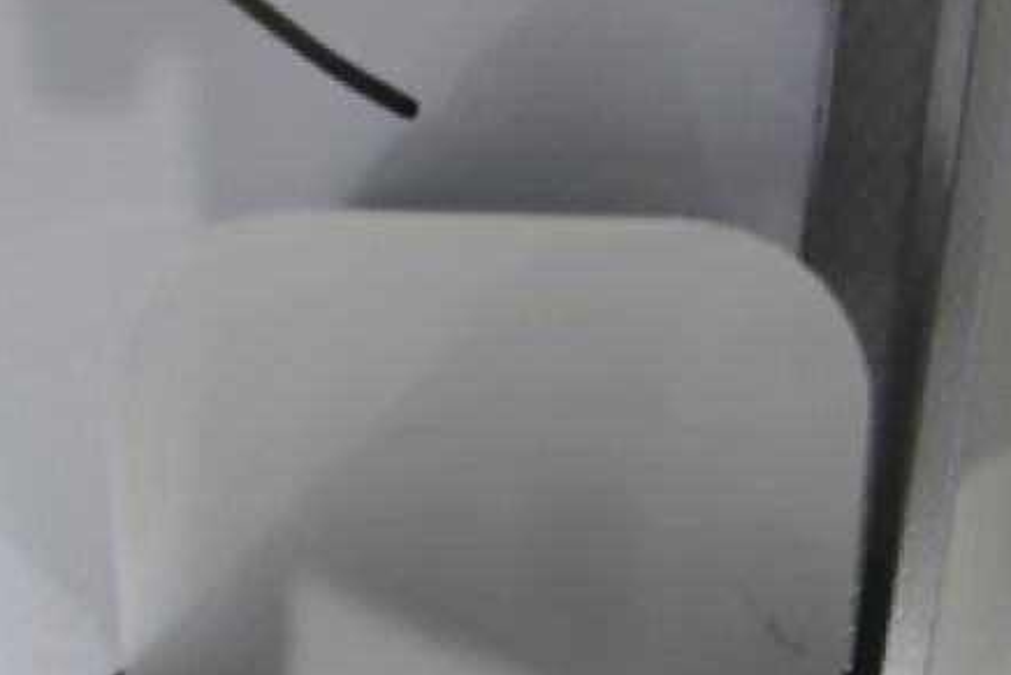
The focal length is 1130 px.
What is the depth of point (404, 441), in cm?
9.1
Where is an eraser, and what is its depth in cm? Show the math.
Location: (490, 509)
Endpoints: (128, 649), (849, 649)
Apparent size = 849 - 128 = 721 px
Real size ~ 6.0 cm
Distance = focal length * real size / apparent size = 1130 * 6.0 / 721 = 9.4 cm
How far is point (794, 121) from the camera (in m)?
0.114
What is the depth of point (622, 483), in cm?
9.2
